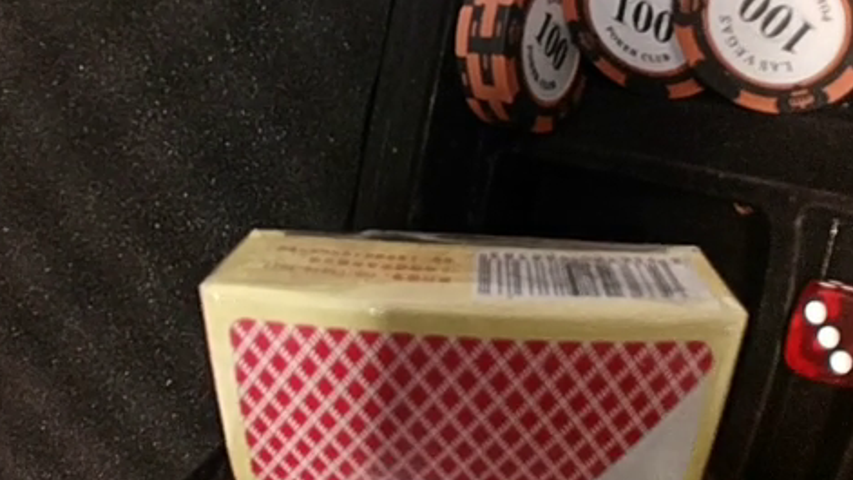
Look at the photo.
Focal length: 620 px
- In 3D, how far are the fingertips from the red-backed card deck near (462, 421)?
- 33 millimeters from the fingertips.
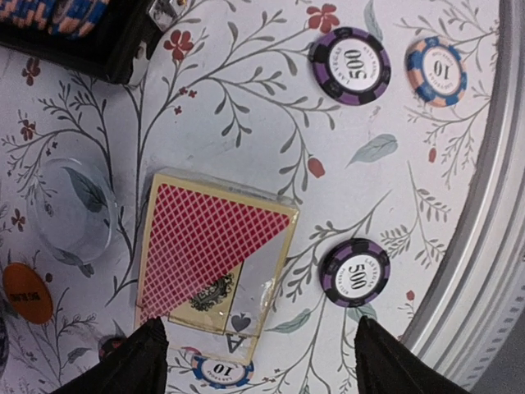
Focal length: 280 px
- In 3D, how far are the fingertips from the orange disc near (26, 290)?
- 168 millimeters from the fingertips.
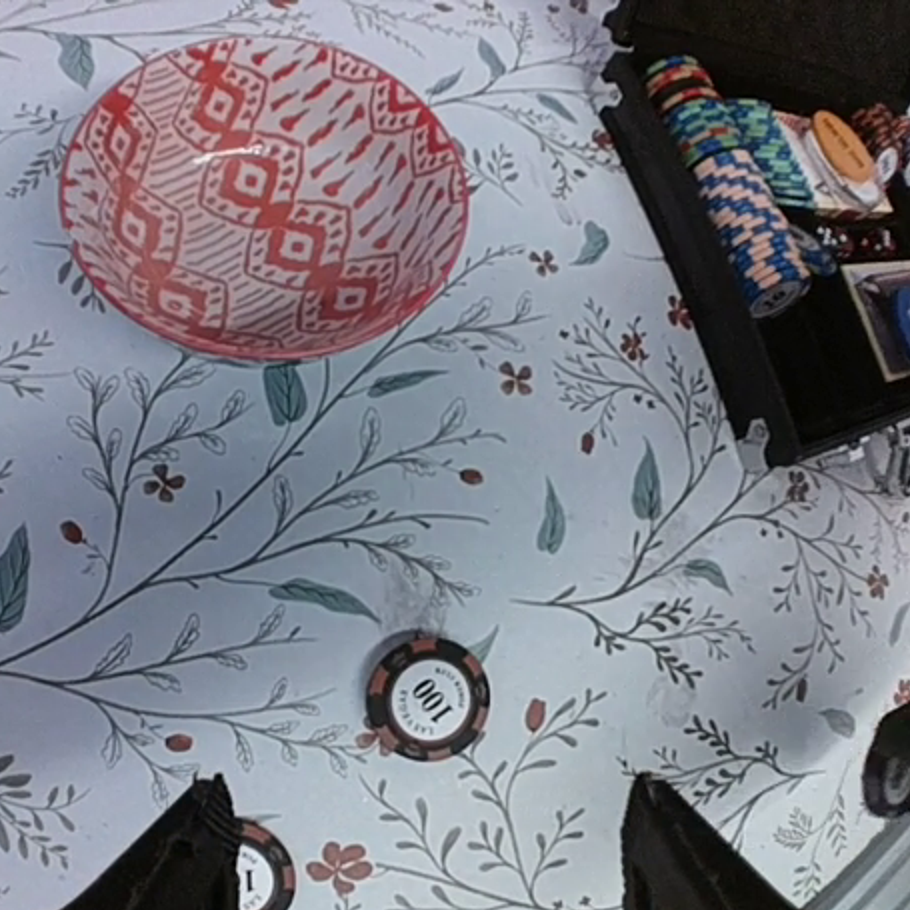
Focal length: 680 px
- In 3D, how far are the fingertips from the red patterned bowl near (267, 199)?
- 203 millimeters from the fingertips.
